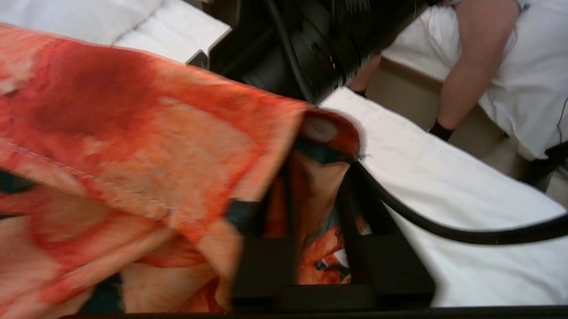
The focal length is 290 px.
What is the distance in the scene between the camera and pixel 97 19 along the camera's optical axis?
2.359 feet

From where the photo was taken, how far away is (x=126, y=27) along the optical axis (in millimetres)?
795

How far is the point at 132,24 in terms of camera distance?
2.663 ft

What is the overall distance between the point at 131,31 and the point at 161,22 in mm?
98

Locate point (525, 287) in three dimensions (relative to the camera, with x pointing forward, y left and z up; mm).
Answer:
(416, -347, -178)

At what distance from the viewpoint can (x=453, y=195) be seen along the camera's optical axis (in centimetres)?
49.5

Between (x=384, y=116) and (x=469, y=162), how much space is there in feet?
0.601

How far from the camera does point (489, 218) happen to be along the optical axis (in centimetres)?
47.2

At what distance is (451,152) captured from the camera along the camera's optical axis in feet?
1.828

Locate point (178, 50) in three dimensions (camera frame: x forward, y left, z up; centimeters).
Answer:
(77.1, 28.9, 30.6)

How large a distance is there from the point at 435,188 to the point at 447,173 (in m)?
0.049

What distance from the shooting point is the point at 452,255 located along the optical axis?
436 mm

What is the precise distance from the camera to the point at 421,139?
576 mm

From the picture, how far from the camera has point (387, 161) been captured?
538mm

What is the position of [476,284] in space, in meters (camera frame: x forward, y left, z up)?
(0.416, -0.276, -0.175)

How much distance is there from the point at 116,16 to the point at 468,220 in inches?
36.97
